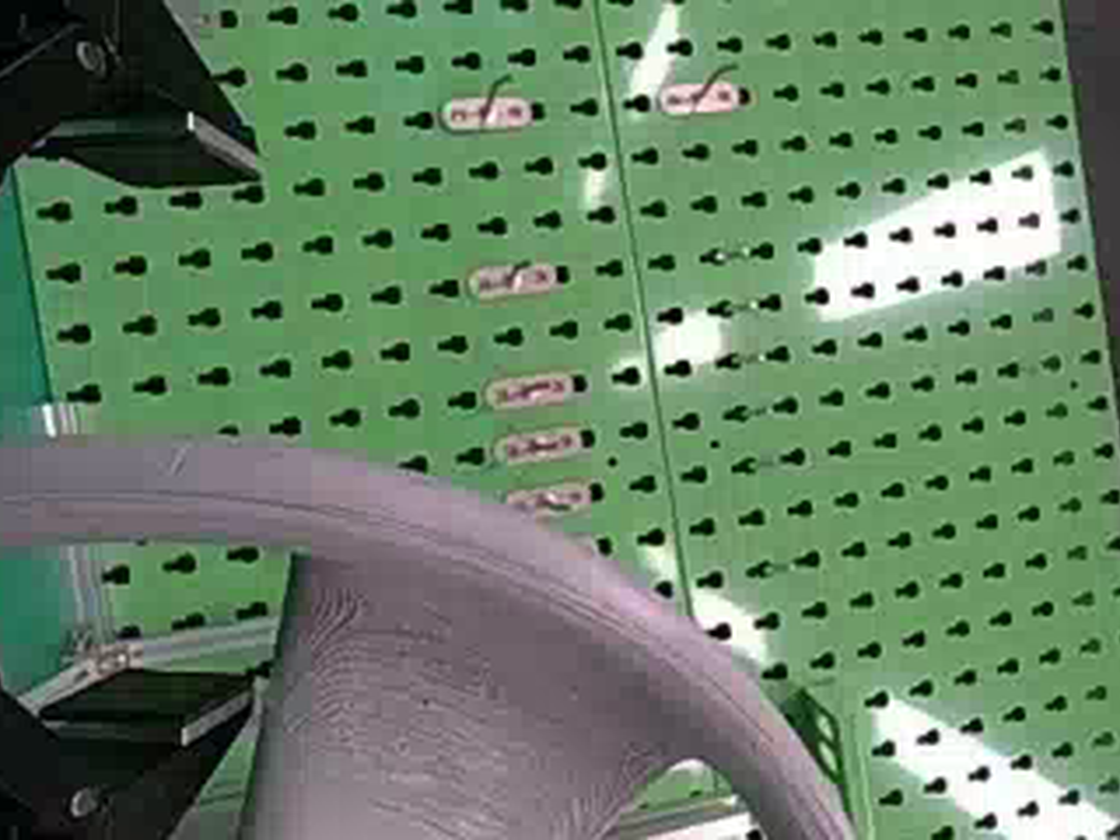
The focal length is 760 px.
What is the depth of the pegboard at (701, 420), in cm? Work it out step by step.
True size ≈ 98.1 cm
Endpoints: (82, 420), (1114, 420)
Apparent size = 1114 - 82 = 1032 px
Depth = focal length * true size / apparent size = 760 * 98.1 / 1032 = 72.2 cm
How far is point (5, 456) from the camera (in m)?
0.112
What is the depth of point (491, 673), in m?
0.141
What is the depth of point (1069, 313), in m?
0.786
